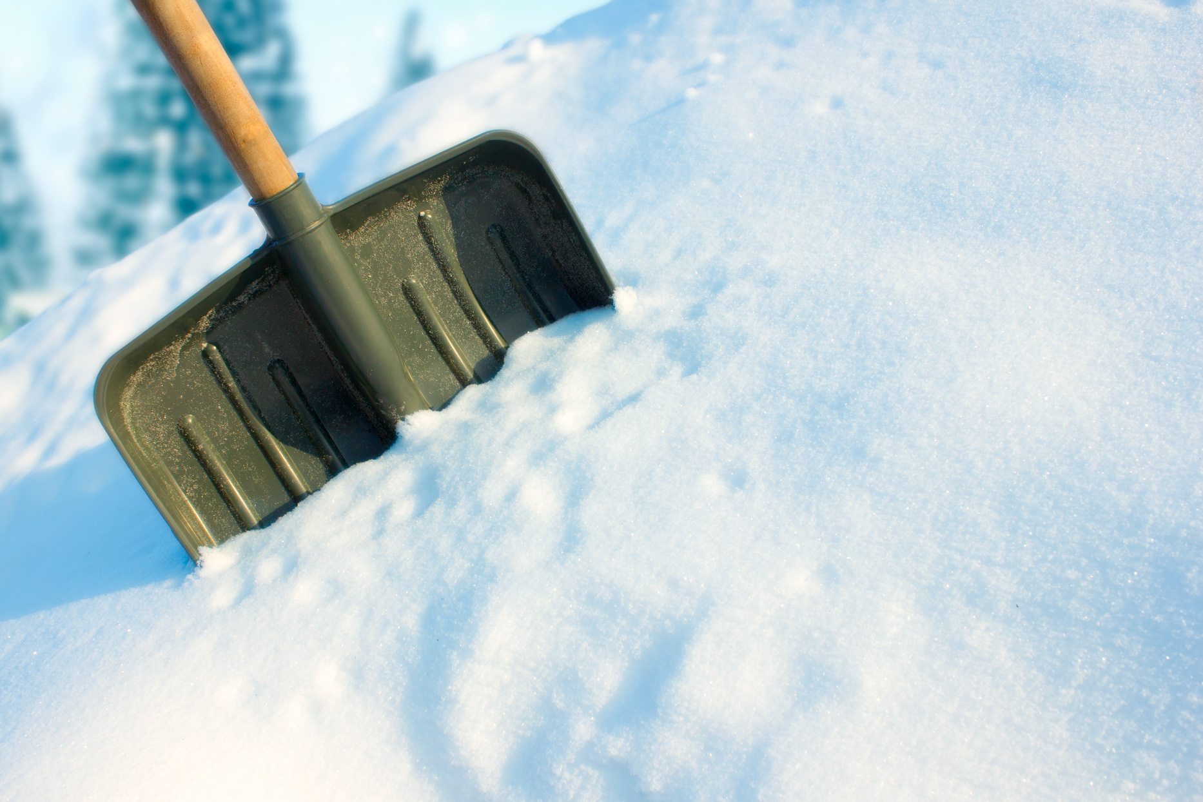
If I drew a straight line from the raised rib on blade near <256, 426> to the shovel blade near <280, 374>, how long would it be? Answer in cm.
4.6 cm

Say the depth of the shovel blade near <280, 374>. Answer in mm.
693 mm

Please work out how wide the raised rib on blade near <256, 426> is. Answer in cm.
1.4 cm

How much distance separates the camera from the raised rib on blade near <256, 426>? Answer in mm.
685 mm

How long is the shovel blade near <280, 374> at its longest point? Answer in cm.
41.6 cm

